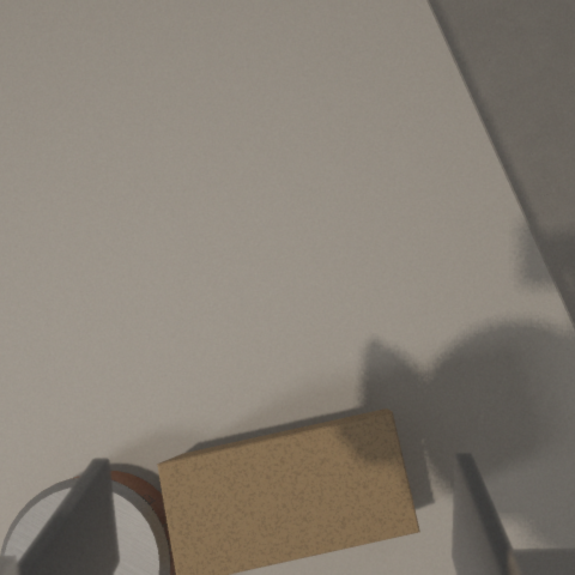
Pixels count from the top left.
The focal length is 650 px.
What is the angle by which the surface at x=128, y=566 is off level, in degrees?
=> 0
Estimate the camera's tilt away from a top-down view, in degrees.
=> 10
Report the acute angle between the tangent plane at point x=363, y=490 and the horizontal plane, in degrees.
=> 0
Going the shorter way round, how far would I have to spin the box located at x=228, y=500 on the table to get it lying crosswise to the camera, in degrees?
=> 12
